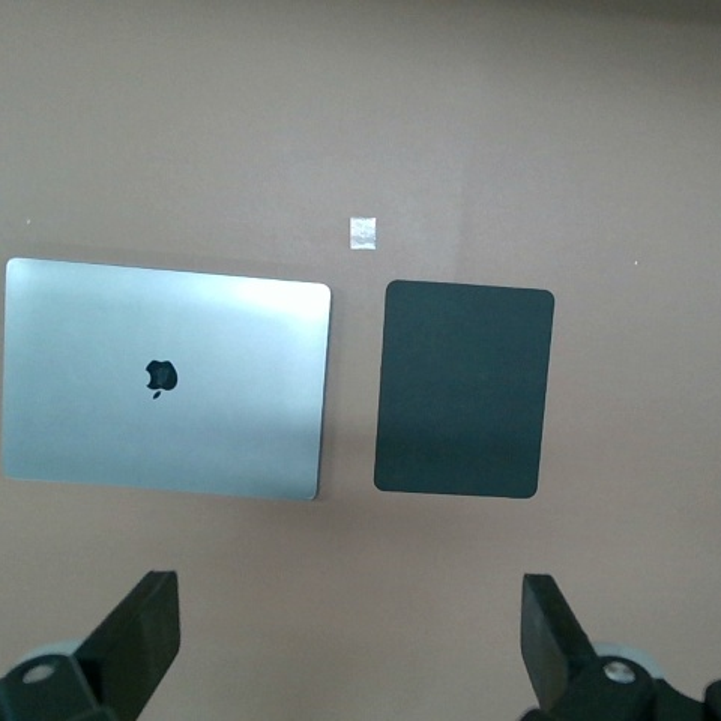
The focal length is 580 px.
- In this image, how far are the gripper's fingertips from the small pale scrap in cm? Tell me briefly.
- Estimated at 43.6 cm.
